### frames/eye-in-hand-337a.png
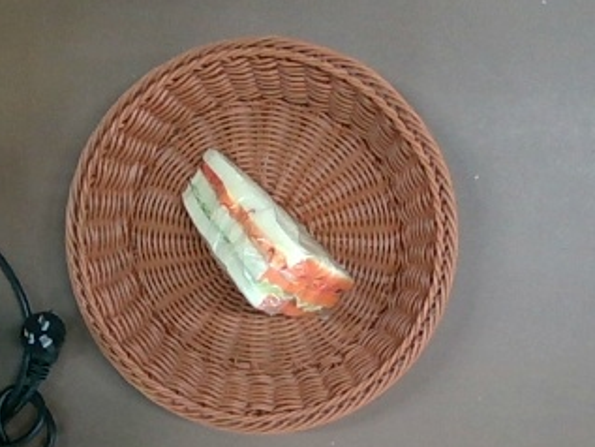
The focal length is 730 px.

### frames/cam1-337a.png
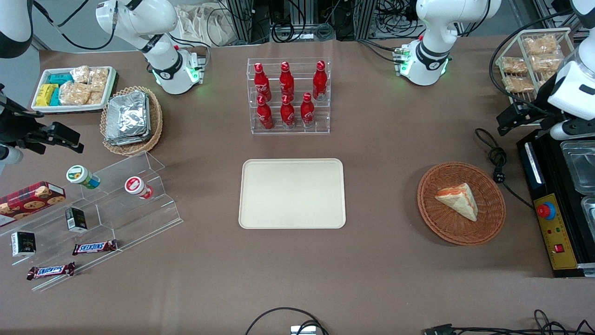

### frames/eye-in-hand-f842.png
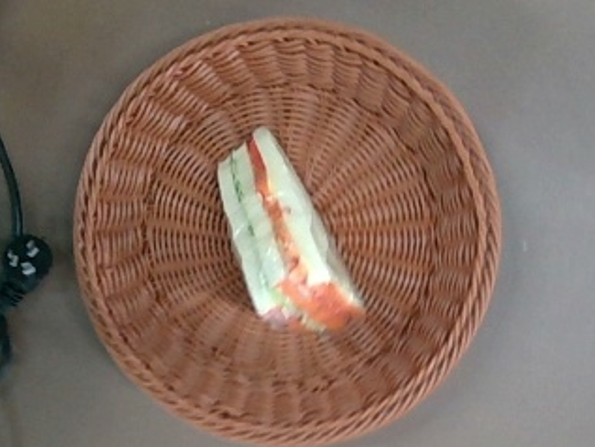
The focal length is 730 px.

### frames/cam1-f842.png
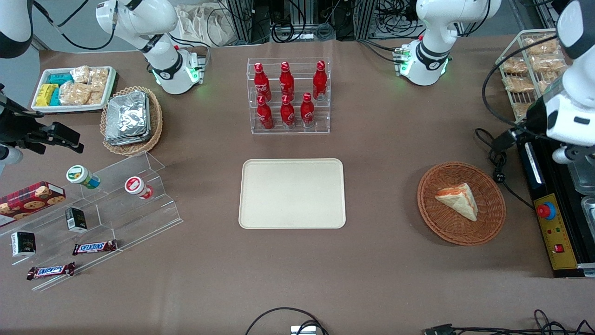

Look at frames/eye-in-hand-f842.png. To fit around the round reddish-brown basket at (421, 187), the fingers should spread 29.2cm.
